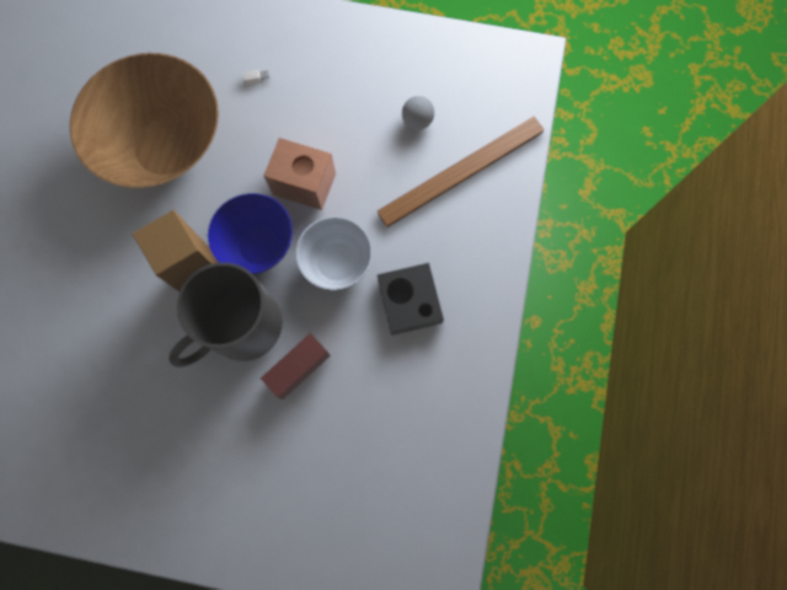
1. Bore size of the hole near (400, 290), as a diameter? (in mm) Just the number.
30
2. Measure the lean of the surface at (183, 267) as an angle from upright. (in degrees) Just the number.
1
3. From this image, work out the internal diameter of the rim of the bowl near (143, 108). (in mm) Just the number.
160
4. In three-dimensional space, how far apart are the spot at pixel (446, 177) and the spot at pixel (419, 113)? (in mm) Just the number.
80
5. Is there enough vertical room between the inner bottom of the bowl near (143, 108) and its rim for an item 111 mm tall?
No.
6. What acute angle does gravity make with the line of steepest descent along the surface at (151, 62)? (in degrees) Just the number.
30
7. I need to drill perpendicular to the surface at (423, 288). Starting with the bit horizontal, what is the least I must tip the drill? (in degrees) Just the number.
90
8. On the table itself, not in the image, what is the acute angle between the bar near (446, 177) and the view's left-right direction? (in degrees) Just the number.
33
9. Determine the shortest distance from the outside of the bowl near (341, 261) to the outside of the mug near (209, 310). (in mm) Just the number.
42
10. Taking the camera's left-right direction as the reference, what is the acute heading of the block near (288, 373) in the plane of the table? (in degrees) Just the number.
43
